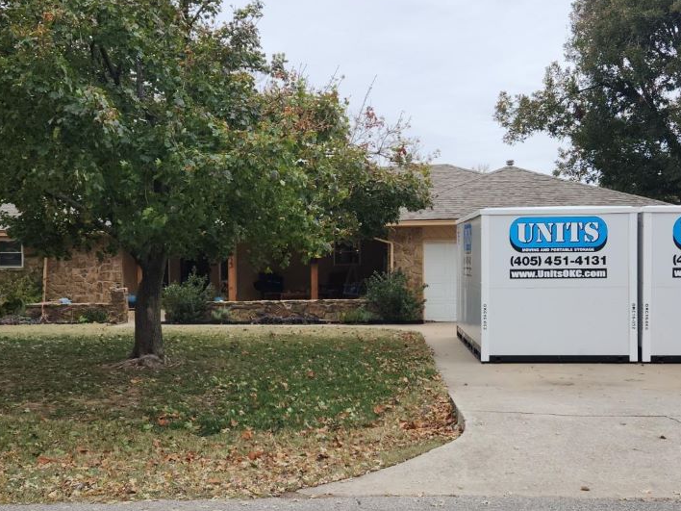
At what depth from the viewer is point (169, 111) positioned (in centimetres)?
980

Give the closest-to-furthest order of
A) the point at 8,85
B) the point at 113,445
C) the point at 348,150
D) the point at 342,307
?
the point at 113,445, the point at 8,85, the point at 348,150, the point at 342,307

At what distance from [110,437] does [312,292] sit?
45.4ft

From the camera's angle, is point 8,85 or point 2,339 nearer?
point 8,85

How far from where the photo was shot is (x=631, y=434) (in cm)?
753

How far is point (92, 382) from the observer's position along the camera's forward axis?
11383mm

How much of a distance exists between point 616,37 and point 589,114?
2.91 meters

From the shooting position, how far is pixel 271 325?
2007 cm

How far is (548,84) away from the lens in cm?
3112

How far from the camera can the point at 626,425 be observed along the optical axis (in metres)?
7.86

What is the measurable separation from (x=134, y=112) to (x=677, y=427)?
702 centimetres

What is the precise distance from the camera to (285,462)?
6.99 m

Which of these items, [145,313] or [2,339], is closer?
[145,313]

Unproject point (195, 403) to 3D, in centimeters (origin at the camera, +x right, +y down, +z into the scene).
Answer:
(-175, 179, 1004)

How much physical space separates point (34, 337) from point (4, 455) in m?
10.3

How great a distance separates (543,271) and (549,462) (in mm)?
5772

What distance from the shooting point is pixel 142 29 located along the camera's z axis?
10.0m

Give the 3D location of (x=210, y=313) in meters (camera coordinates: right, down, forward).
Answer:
(-3.28, 1.46, 21.01)

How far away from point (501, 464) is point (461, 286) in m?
9.38

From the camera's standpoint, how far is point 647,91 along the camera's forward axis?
96.4ft

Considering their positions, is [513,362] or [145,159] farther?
[513,362]

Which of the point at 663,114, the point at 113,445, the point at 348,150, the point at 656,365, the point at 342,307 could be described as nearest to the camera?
the point at 113,445

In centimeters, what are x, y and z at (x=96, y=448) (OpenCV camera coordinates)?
(-228, 181, 778)
